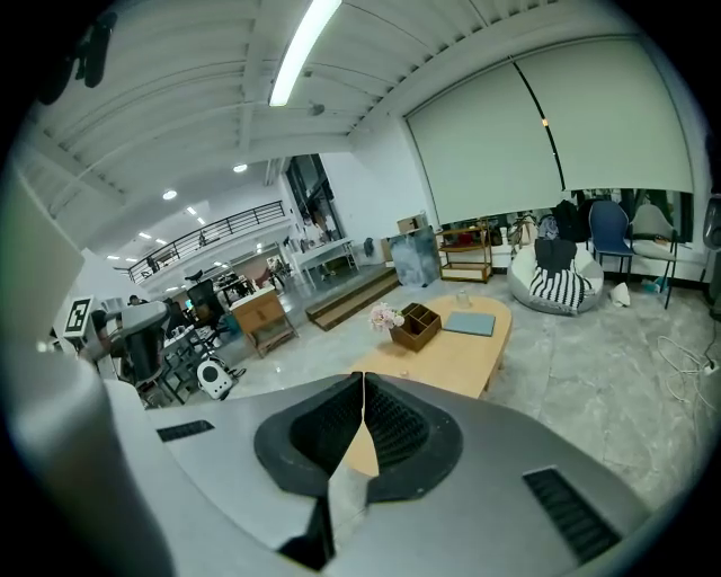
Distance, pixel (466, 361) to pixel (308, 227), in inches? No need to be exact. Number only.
155
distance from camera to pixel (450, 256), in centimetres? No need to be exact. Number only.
239
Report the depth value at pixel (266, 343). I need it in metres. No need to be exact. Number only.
2.11
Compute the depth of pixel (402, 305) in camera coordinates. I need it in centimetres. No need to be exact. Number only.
211
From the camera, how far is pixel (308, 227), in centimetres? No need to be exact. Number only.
368
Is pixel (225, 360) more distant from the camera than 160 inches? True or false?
False.
